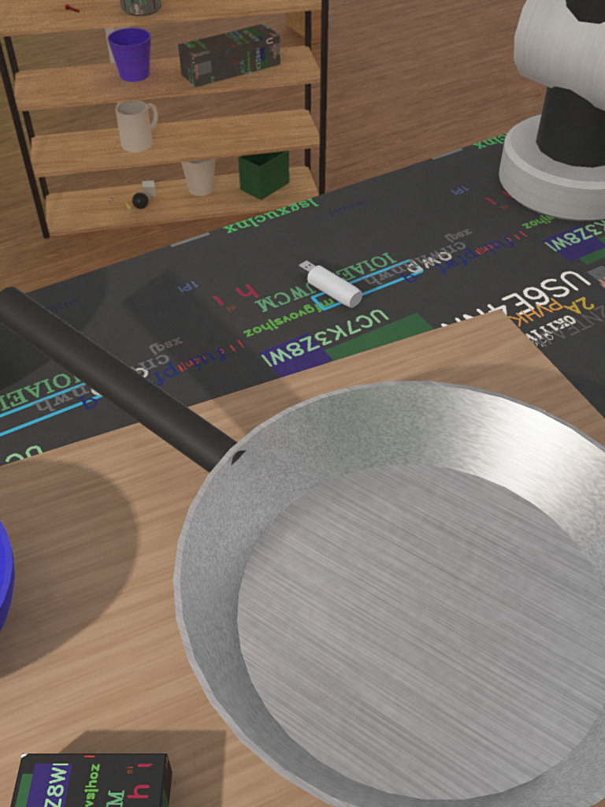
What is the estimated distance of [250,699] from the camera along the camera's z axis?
1.275 feet

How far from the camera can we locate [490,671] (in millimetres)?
409

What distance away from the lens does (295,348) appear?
0.573 metres

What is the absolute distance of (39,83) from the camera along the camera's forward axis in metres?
1.872

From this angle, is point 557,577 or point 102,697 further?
point 557,577

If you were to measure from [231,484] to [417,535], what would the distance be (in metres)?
0.103

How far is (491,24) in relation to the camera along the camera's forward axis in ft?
9.342

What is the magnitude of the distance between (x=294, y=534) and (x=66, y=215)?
1778mm

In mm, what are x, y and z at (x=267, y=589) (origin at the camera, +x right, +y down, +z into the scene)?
(-18, 94, 440)

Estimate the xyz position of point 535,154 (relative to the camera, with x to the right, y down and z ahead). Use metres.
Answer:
(0.182, -0.195, 0.677)

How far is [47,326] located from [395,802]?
30.3cm

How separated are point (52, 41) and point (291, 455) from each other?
8.850 feet

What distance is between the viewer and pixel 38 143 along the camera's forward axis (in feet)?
6.564

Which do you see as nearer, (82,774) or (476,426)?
(82,774)

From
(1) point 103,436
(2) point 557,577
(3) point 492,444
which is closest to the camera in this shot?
(2) point 557,577

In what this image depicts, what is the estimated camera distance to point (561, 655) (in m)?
0.415

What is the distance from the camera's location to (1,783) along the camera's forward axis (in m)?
0.377

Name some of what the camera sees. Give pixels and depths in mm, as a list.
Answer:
- pan [387, 585]: 442 mm
